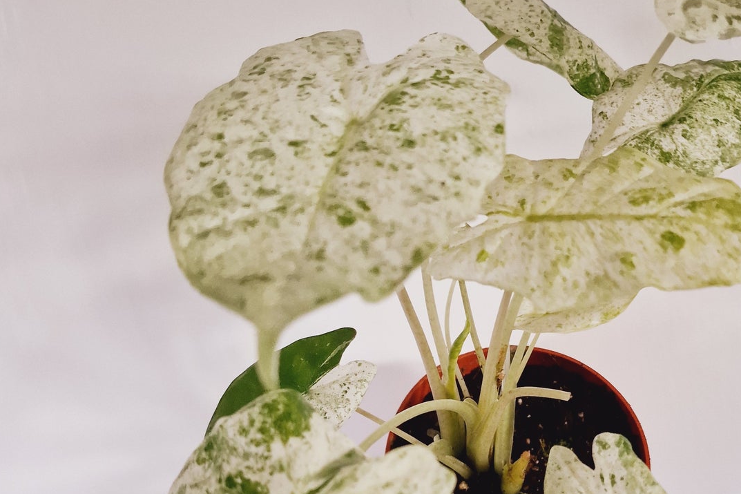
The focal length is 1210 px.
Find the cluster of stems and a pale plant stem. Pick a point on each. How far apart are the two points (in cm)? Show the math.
Cluster of stems: at (452, 396), depth ≈ 45.5 cm
Pale plant stem: at (431, 372), depth ≈ 44.5 cm
Gap across the image ≈ 1.2 cm
Depth gap = 45.5 - 44.5 = 1.0 cm
Distance = √(gap across the image² + depth gap²) = √(1.2² + 1.0²) = 1.6 cm
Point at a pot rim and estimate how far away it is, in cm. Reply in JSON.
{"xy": [549, 356], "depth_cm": 51.6}
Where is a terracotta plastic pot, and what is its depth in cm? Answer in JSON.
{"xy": [569, 375], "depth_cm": 51.8}
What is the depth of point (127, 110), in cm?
52.5
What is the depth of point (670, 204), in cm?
34.3
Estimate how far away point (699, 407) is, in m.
0.564
